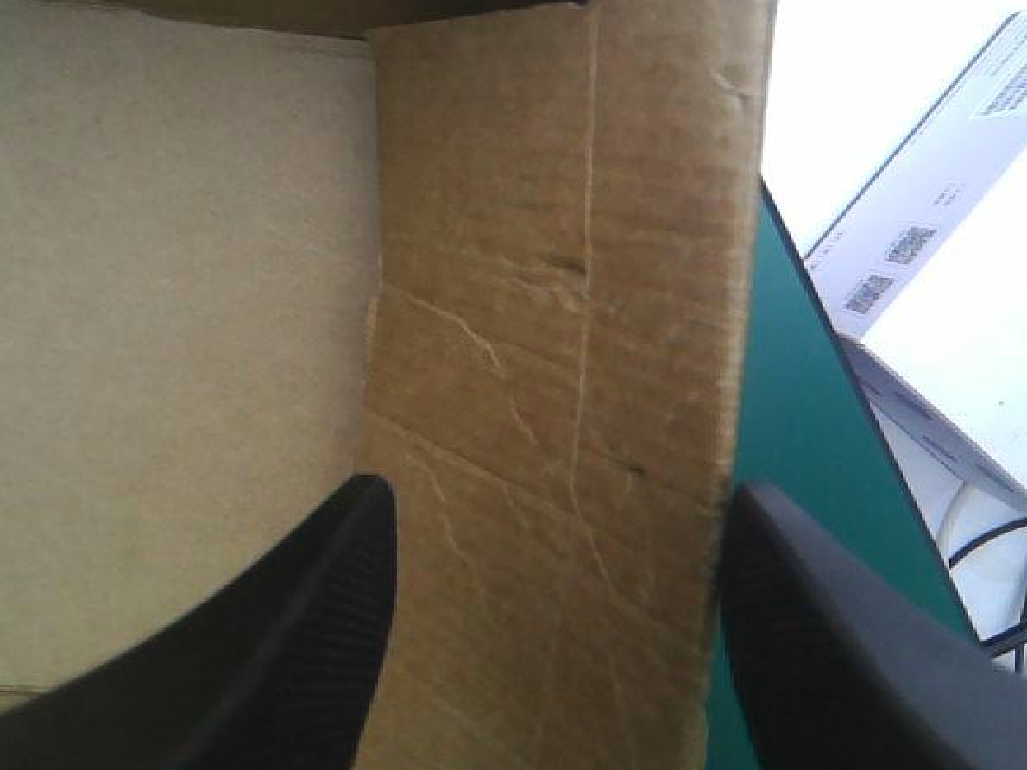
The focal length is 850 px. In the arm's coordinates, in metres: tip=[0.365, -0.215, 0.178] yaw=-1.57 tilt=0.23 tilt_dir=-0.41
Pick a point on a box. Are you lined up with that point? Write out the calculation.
Box: at (960, 268)
Going straight down, the gripper lands at: (517, 376)
Error right in the picture: about 0.116 m
Error up in the picture: about 0.031 m
Picture right, in the arm's axes = (cos(yaw), sin(yaw)) = (cos(-1.57), sin(-1.57)) = (0.001, -1.000)
Picture up, in the arm's axes = (-sin(yaw), cos(yaw)) = (1.000, 0.001)
Move = error right * picture right + error up * picture up = 0.116 * (0.001, -1.000) + 0.031 * (1.000, 0.001) = (0.031, -0.116) m
Goal = tip + move = (0.365, -0.215) + (0.031, -0.116) = (0.396, -0.331) m
Distance to move = sqrt(0.031^2 + (-0.116)^2) = 0.120 m
Lined up (within 0.02 m)? 0.120 >= 0.02, so no
